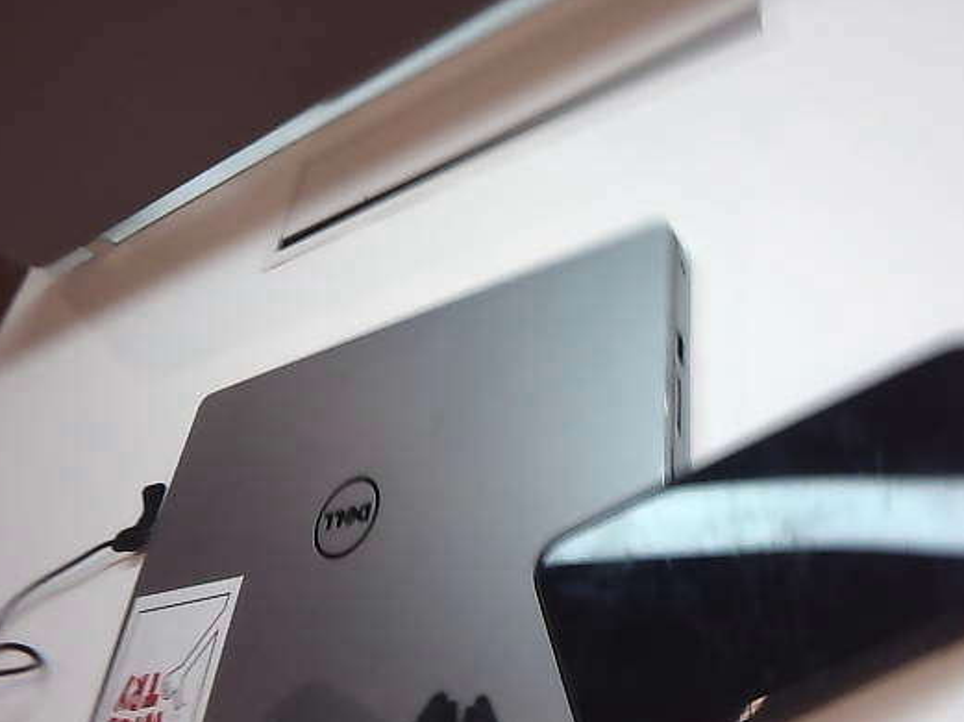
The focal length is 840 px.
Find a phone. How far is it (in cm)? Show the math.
Position in the image: (839, 547)
Edge pixels: (766, 437), (880, 670)
Apparent span = √((880 - 766)² + (670 - 437)²) = 259 px
Actual span ≈ 7.9 cm
Depth = focal length · actual span / apparent span = 840 · 7.9 / 259 = 25.6 cm
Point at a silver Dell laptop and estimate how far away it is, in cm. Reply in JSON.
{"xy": [370, 495], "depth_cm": 38.0}
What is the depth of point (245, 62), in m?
0.63
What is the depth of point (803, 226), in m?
0.34
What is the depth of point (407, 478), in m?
0.37
